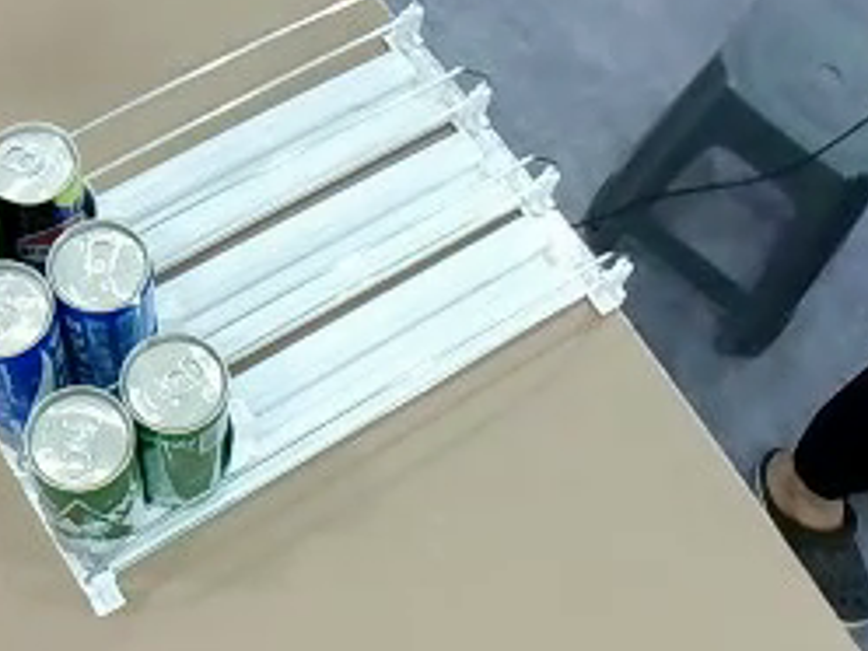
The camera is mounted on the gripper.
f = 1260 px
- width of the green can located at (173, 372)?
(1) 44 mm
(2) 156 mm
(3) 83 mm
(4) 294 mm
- (1)
